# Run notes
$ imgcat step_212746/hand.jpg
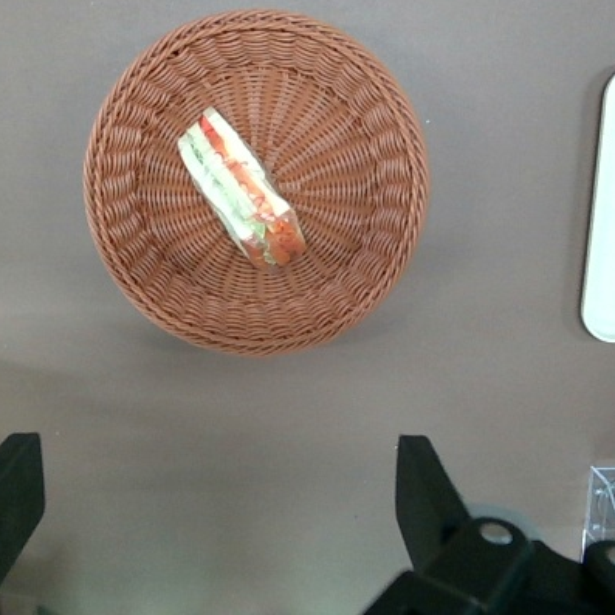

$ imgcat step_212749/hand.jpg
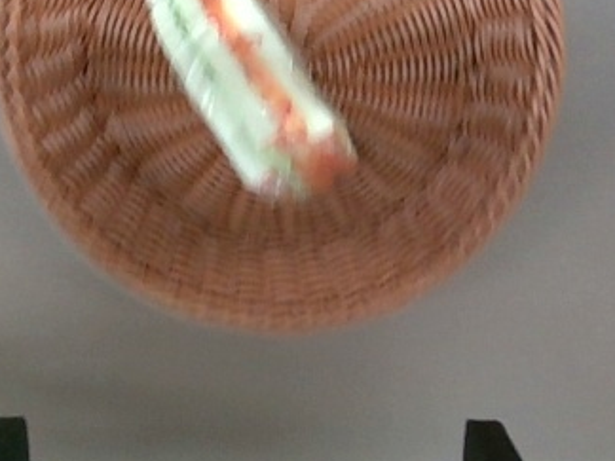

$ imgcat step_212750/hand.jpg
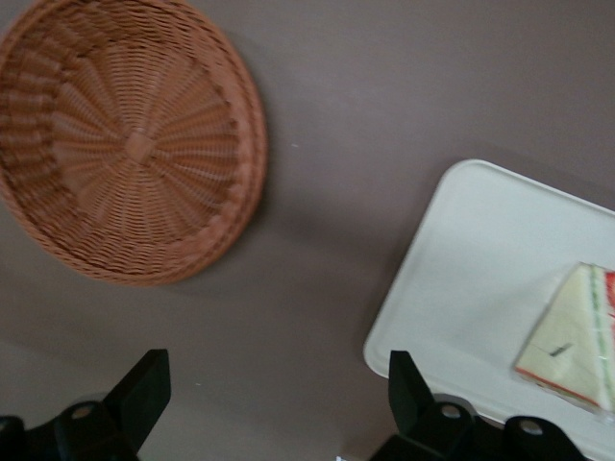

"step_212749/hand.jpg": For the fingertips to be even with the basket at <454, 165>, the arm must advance 27 cm.
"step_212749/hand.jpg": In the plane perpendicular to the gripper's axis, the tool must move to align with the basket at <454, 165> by 10 cm to the right and 2 cm up.
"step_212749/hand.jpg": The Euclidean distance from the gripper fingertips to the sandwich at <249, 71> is 20 cm.
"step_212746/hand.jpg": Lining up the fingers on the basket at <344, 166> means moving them 8 cm to the right and 6 cm up.
